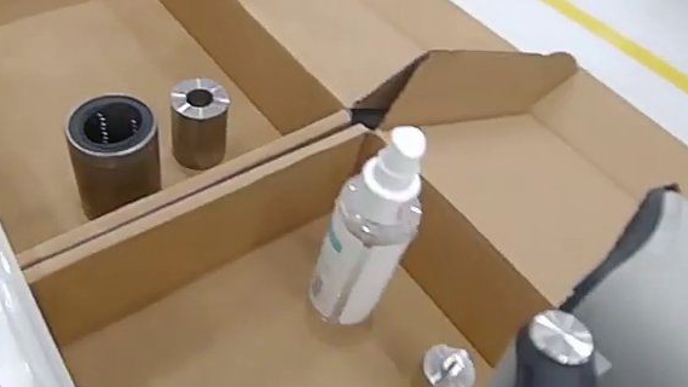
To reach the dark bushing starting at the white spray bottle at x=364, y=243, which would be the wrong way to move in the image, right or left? right
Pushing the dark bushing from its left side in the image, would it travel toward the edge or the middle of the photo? the middle
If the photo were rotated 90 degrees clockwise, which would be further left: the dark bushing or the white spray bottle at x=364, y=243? the white spray bottle
